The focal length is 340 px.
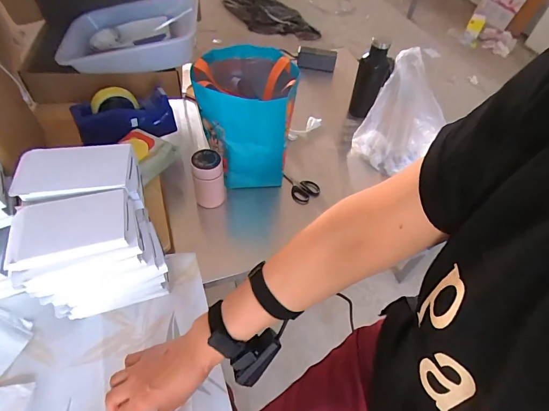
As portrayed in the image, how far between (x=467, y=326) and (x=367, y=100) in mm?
852

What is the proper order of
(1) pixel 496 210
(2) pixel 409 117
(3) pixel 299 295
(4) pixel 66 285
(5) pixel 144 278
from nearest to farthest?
(1) pixel 496 210
(3) pixel 299 295
(4) pixel 66 285
(5) pixel 144 278
(2) pixel 409 117

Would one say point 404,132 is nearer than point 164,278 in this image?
No

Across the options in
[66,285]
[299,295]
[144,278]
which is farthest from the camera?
[144,278]

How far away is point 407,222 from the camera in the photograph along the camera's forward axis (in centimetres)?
30.5

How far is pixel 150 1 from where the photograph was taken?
1.015m

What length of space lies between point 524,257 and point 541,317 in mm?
37

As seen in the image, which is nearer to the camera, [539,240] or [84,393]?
[539,240]

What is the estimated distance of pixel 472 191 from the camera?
0.829 ft

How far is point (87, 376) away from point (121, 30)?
864 mm

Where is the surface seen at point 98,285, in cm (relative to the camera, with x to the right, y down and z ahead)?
(-25.0, 11.3, 47.7)

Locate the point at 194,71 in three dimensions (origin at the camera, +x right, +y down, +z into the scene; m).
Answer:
(-0.168, -0.280, 0.702)

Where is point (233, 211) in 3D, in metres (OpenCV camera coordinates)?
(-0.100, 0.014, 0.827)

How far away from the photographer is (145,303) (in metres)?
0.560

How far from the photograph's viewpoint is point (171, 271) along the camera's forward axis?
0.601m

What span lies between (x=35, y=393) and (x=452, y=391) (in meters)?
0.527

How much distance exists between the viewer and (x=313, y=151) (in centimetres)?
94.5

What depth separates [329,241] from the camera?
36.1cm

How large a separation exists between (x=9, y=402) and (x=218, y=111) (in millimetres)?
555

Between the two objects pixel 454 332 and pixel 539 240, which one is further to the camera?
pixel 454 332

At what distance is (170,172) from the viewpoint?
2.767ft

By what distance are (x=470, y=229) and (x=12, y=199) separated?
55.5 cm

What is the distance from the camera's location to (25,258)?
410 mm
